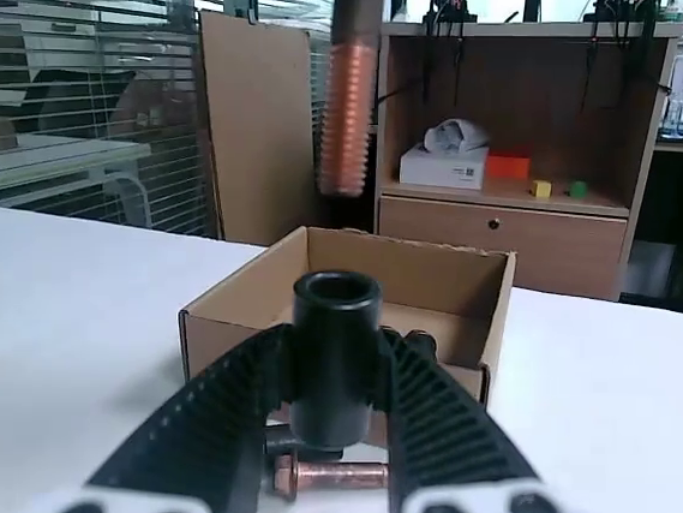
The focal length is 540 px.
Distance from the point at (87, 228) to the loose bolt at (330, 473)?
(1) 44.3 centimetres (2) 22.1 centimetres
1

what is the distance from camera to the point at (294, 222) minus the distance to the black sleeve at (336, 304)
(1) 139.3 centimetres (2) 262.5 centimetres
1

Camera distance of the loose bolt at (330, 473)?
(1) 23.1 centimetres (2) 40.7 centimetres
1

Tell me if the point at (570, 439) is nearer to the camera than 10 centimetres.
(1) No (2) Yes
1

